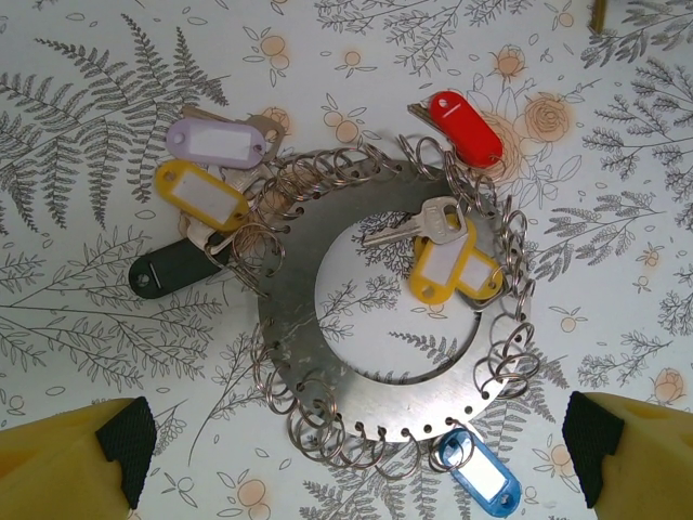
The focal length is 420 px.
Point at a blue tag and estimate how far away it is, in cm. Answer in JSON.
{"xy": [484, 477], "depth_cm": 20.5}
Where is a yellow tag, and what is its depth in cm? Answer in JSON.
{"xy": [196, 192], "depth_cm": 20.6}
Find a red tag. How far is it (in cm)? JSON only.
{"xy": [478, 143], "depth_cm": 22.5}
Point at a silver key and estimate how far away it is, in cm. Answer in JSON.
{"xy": [429, 224], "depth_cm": 21.6}
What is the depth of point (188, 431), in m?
0.196
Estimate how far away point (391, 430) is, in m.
0.203
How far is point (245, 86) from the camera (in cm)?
22.0
